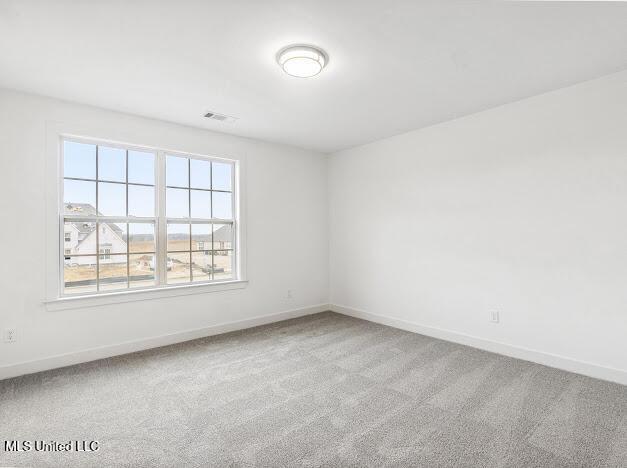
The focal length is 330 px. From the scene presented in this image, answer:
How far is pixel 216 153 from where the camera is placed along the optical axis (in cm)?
423

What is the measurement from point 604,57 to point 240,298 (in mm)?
4333

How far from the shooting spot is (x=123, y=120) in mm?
3539

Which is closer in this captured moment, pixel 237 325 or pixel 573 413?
pixel 573 413

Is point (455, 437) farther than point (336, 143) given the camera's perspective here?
No

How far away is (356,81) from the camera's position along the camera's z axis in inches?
114

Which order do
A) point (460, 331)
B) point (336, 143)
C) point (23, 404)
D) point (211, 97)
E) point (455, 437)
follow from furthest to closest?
point (336, 143)
point (460, 331)
point (211, 97)
point (23, 404)
point (455, 437)

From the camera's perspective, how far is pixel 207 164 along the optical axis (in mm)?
4273

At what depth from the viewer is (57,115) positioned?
10.4ft

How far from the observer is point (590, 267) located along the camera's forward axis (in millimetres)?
2906

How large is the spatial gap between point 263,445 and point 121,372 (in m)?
1.81

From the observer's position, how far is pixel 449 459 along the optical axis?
1.85 m

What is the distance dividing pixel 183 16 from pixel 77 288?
281 centimetres

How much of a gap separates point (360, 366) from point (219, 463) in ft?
5.41

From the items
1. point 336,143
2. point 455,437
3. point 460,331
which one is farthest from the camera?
point 336,143

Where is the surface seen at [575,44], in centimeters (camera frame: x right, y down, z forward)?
(186, -134, 234)

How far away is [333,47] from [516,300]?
2959 mm

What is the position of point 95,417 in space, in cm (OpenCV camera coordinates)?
(-152, 128, 230)

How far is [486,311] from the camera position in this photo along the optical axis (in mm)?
3588

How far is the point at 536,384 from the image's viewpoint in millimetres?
2740

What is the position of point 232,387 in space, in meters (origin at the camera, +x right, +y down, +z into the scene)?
(-0.67, 1.28, 2.74)

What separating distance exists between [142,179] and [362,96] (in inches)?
102

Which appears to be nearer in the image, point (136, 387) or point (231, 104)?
point (136, 387)
